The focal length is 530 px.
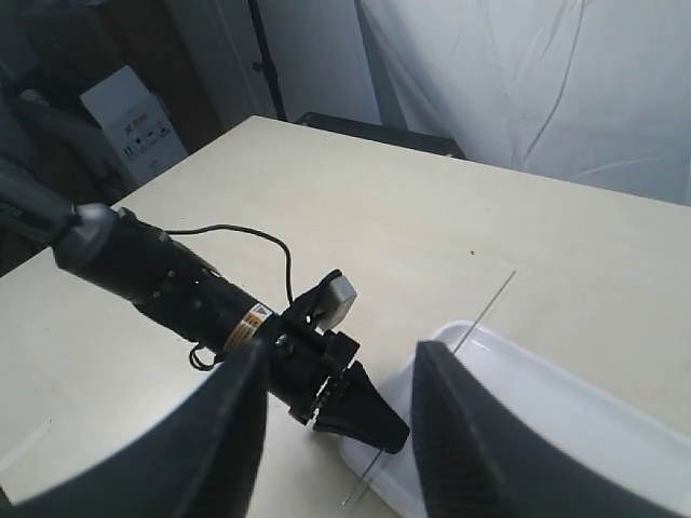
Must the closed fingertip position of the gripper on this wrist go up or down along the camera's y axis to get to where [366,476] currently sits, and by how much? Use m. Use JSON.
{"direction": "down", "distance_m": 0.178}

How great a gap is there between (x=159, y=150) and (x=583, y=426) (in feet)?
5.336

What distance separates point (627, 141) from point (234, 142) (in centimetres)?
69.8

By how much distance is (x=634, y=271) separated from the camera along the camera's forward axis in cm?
57.6

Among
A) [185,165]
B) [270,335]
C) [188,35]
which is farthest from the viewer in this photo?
[188,35]

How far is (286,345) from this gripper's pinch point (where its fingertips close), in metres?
0.284

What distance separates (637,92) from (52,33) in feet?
6.277

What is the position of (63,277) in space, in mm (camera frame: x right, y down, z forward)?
(-438, 66, 838)

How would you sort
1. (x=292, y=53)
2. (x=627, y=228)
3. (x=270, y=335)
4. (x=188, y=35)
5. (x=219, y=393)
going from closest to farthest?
1. (x=219, y=393)
2. (x=270, y=335)
3. (x=627, y=228)
4. (x=292, y=53)
5. (x=188, y=35)

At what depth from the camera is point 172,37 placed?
6.228 feet

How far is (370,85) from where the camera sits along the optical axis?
53.95 inches

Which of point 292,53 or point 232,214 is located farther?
point 292,53

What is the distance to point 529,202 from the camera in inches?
27.82

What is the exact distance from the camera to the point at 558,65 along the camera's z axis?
784mm

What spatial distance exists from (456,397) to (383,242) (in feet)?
2.048

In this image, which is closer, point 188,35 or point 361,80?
point 361,80

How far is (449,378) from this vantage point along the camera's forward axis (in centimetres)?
9.8

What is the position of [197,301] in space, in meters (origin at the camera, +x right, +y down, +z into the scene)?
(-0.109, 0.049, 0.396)

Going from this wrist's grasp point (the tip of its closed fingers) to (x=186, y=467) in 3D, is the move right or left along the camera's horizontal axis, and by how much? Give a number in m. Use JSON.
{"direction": "left", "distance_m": 0.020}

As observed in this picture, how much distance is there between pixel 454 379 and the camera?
0.321ft

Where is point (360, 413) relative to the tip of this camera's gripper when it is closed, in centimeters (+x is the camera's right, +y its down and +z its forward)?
(1.3, 10.5, 29.1)

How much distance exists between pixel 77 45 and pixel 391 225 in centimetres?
161.7

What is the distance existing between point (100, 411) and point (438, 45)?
29.49 inches

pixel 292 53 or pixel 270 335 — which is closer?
pixel 270 335

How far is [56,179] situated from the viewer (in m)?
1.860

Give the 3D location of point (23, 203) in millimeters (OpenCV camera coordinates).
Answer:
(-204, -21, 343)

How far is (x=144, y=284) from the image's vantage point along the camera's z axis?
380mm
